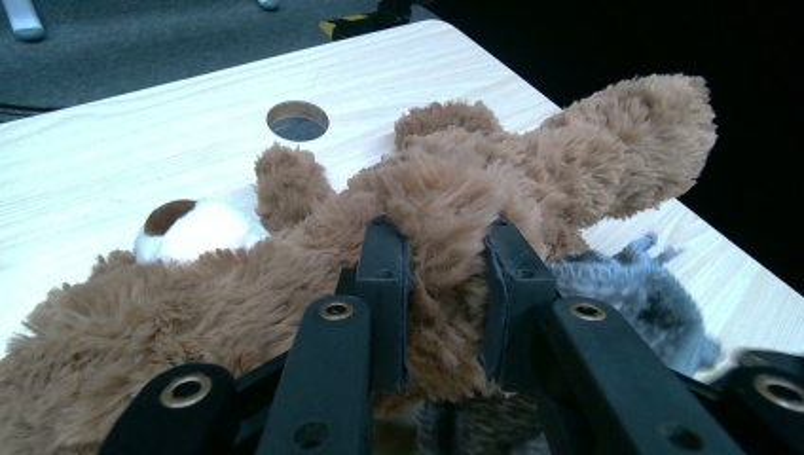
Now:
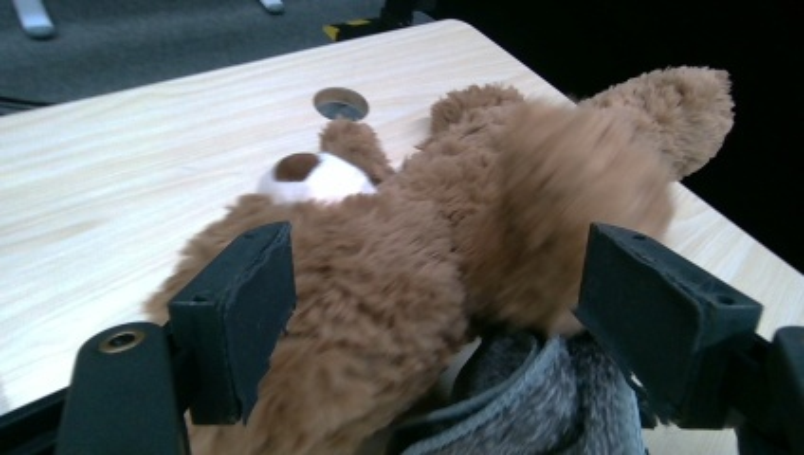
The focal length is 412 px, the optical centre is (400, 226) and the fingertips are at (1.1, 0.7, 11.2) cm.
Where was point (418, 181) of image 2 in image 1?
[327, 223]
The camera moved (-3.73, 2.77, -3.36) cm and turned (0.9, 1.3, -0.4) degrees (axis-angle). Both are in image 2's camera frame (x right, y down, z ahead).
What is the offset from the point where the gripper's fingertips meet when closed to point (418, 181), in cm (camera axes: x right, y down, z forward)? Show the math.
In image 1: (327, 223)
Lens distortion: small
With the camera's turn undone = (327, 223) rotated by (-0.9, -1.3, 0.4) degrees = (317, 229)
Shift in x = 317 − 418 = -101 px
Pixels from centre = 317 − 400 = -83 px
Depth = (focal length × move right − pixels from centre × move ahead) ÷ shift = (412 × (-3.73) − (-83) × (-3.36)) ÷ (-101) = (-1536.76 − 278.88) ÷ (-101) = -1815.64 ÷ (-101) = 18.0 cm
Right of the camera = (x − centre x) × depth ÷ focal length = (418 − 400) × 18.0 ÷ 412 = 0.8 cm
Down from the camera = (y − centre y) × depth ÷ focal length = (181 − 226) × 18.0 ÷ 412 = -2.0 cm
From the fingertips = (right, down, depth) − fingertips = (0.8, -2.0, 18.0) − (1.1, 0.7, 11.2) = (-0.3, -2.7, 6.8) cm
Between the fingers? no
